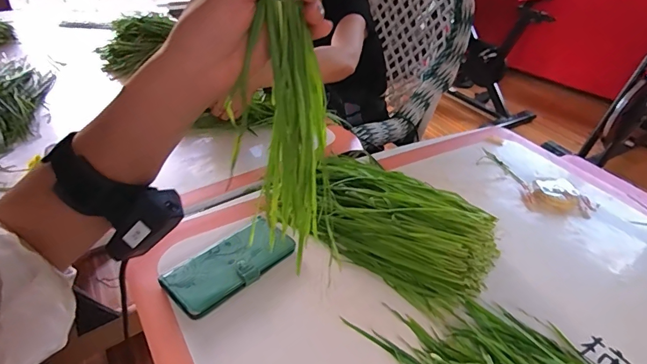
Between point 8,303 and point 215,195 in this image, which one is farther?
point 215,195

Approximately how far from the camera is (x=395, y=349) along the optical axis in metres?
0.450

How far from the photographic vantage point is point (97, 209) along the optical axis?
1.035 ft

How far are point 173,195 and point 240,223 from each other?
262 millimetres

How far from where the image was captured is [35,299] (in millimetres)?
291

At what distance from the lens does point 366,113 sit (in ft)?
4.130

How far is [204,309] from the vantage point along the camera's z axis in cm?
45.9

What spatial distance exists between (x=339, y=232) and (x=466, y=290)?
176 millimetres

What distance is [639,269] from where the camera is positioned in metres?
0.583

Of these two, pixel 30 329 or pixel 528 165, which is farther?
pixel 528 165

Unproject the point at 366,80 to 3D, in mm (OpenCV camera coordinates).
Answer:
(123, -288, 1168)

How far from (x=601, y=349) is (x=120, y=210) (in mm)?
529

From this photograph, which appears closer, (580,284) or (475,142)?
(580,284)

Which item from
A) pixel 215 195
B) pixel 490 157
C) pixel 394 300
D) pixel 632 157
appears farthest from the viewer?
pixel 632 157

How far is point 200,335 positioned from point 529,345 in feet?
1.174

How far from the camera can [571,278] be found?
0.560 m

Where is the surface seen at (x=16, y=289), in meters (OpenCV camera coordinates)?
(-0.211, 0.074, 0.279)

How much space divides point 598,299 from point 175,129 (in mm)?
549

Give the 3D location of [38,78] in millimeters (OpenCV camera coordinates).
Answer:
(-618, -226, 882)

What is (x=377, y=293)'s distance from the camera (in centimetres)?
51.3

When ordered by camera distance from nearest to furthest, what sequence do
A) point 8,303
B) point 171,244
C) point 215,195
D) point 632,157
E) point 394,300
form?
1. point 8,303
2. point 394,300
3. point 171,244
4. point 215,195
5. point 632,157

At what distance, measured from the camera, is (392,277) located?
0.527m

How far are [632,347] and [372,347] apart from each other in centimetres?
30.4
